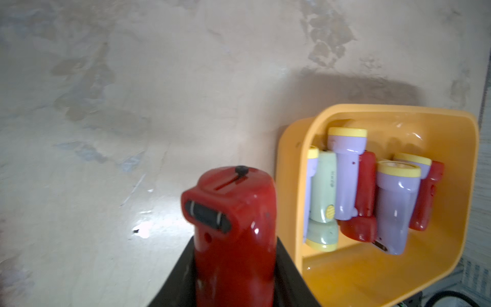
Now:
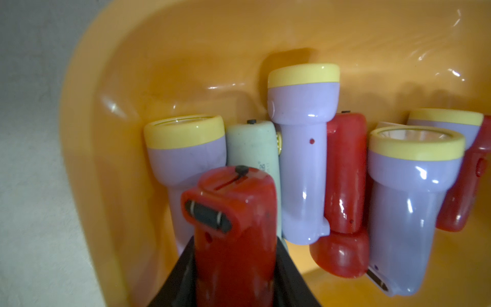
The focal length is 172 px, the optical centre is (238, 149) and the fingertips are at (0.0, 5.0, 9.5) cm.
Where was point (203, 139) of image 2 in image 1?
[310, 157]
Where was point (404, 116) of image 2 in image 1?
[391, 156]
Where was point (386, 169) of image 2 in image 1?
[385, 180]
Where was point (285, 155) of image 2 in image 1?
[339, 169]
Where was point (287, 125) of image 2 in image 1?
[340, 154]
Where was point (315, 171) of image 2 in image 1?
[352, 179]
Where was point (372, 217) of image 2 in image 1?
[378, 208]
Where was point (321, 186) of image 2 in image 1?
[354, 188]
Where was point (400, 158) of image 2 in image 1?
[391, 174]
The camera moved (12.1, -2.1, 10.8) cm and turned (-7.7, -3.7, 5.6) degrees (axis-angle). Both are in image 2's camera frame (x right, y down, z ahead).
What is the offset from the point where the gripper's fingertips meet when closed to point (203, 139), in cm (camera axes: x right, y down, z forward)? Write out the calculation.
In image 1: (310, 157)
Lens distortion: small
Without the rotation = (310, 157) rotated by (7.7, 3.7, -5.6) degrees = (323, 126)
Disparity in x = 323 - 203 = 120 px
Pixels from centre = 323 - 238 = 85 px
Depth = (focal length * move right - pixels from centre * move ahead) / disparity = (172 * 12.1 - 85 * 10.8) / 120 = (2081.2 - 918) / 120 = 1163.2 / 120 = 9.7 cm
Right of the camera = (x - centre x) * depth / focal length = (203 - 238) * 9.7 / 172 = -2.0 cm
Down from the camera = (y - centre y) * depth / focal length = (139 - 149) * 9.7 / 172 = -0.6 cm
Offset = (right, down, depth) - fingertips = (-2.0, -0.6, 9.7) - (0.0, 5.0, 9.5) = (-2.0, -5.6, 0.2) cm
Is that point where the fingertips would close? no
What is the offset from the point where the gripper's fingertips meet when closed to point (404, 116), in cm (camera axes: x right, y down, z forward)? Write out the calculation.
In image 1: (391, 156)
Lens distortion: small
Without the rotation = (391, 156) rotated by (7.7, 3.7, -5.6) degrees = (413, 116)
Disparity in x = 413 - 404 = 9 px, too small to triangulate
Depth by eye ~ 16.7 cm
Right of the camera ~ 16.2 cm
Down from the camera ~ -3.0 cm
Offset = (right, down, depth) - fingertips = (16.2, -3.0, 16.7) - (0.0, 5.0, 9.5) = (16.2, -8.0, 7.2) cm
Is that point where the fingertips would close? no
